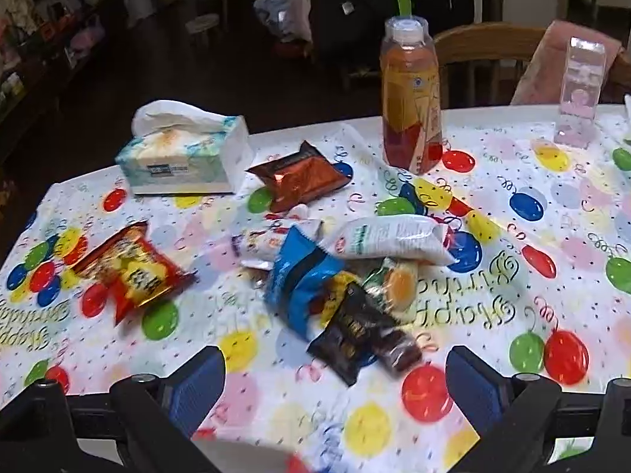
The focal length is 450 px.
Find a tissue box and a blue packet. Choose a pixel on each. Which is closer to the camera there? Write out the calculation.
Tissue box: pixel (173, 160), depth ≈ 51.7 cm
Blue packet: pixel (302, 271), depth ≈ 37.8 cm
Comparison: 37.8 < 51.7
Answer: blue packet
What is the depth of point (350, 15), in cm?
164.7
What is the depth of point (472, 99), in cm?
89.0
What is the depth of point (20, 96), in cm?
225.1
